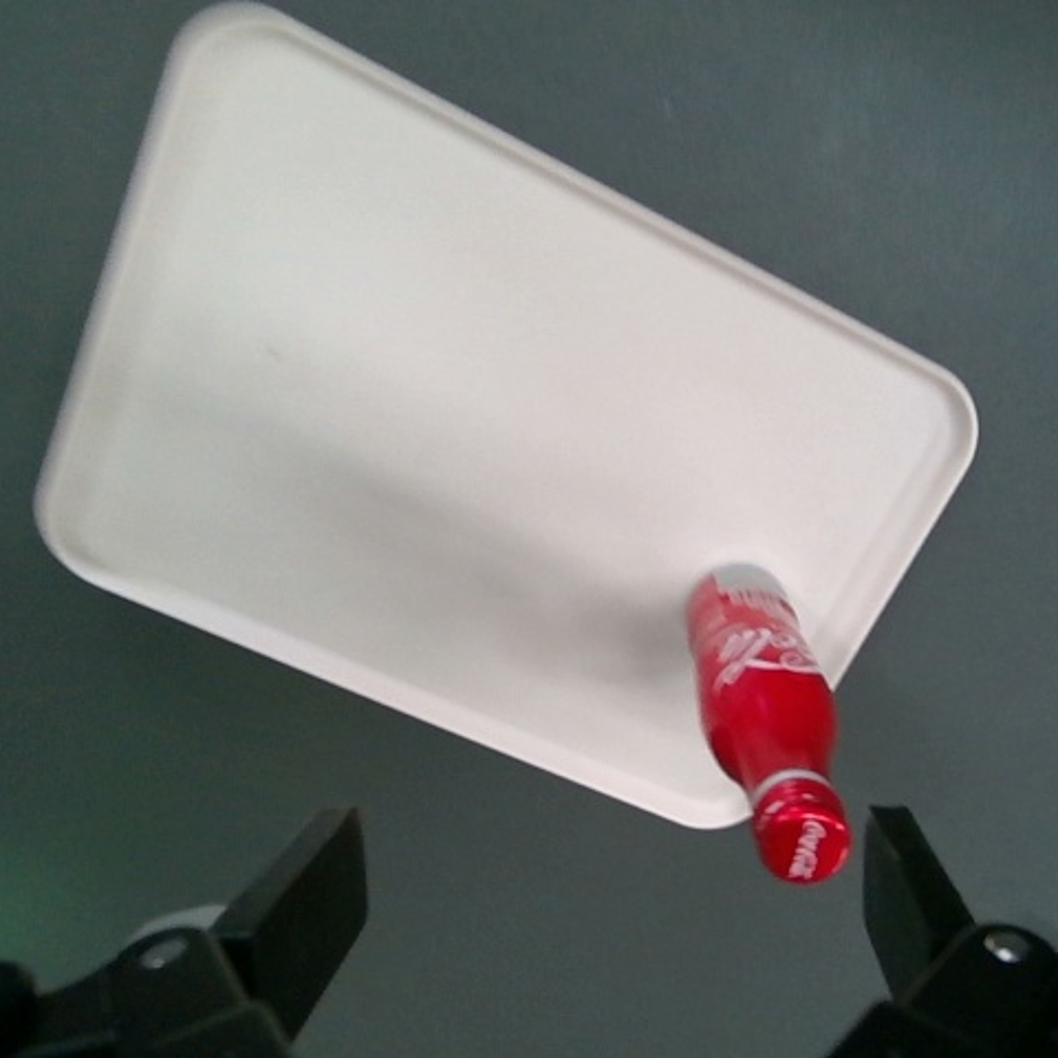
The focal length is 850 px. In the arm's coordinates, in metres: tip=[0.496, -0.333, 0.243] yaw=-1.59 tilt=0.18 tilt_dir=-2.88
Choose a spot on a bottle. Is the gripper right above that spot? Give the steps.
Bottle: pixel (768, 710)
Where the gripper would land: (610, 508)
Error right in the picture ≈ 0.049 m
Error up in the picture ≈ -0.036 m
Picture right, in the arm's axes = (cos(yaw), sin(yaw)) = (cos(-1.59), sin(-1.59)) = (-0.019, -1.000)
Picture up, in the arm's axes = (-sin(yaw), cos(yaw)) = (1.000, -0.019)
Move = error right × picture right + error up × picture up = 0.049 × (-0.019, -1.000) + (-0.036) × (1.000, -0.019) = (-0.037, -0.048) m
New position = tip + move = (0.496, -0.333) + (-0.037, -0.048) = (0.459, -0.381) m
Length of the move = √((-0.037)² + (-0.048)²) = 0.061 m
Lined up (within 0.02 m)? 0.061 ≥ 0.02, so no
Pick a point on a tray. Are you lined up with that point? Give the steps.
Tray: pixel (426, 444)
Where the gripper would land: (610, 508)
Error right in the picture ≈ -0.074 m
Error up in the picture ≈ 0.030 m
Picture right, in the arm's axes = (cos(yaw), sin(yaw)) = (cos(-1.59), sin(-1.59)) = (-0.019, -1.000)
Picture up, in the arm's axes = (-sin(yaw), cos(yaw)) = (1.000, -0.019)
Move = error right × picture right + error up × picture up = -0.074 × (-0.019, -1.000) + 0.030 × (1.000, -0.019) = (0.031, 0.073) m
New position = tip + move = (0.496, -0.333) + (0.031, 0.073) = (0.527, -0.260) m
Length of the move = √(0.031² + 0.073²) = 0.079 m
Lined up (within 0.02 m)? 0.079 ≥ 0.02, so no
